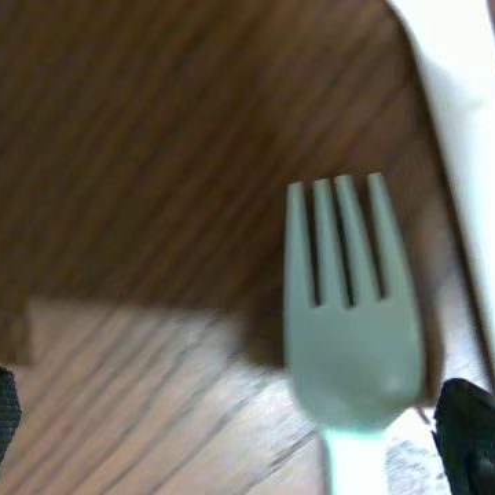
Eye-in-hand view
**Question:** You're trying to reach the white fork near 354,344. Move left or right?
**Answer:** right

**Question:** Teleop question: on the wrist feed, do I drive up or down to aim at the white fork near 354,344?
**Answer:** up

